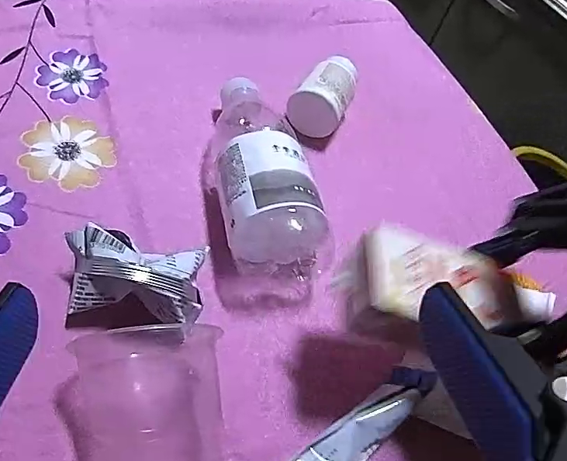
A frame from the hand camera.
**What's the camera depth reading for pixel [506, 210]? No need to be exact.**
Around 17 in.

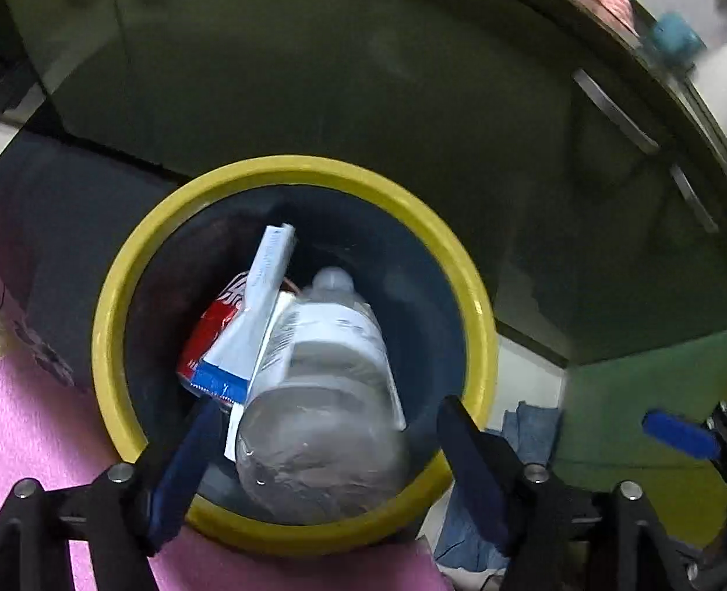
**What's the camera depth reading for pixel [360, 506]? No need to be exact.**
Around 7 in.

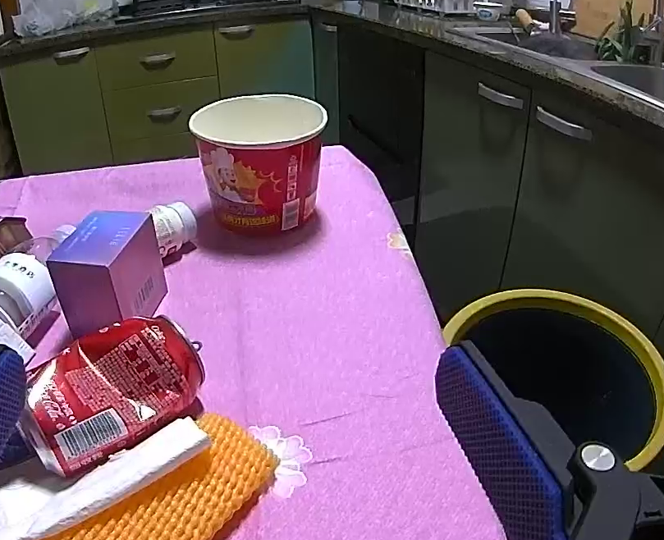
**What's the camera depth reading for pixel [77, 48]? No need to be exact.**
Around 62 in.

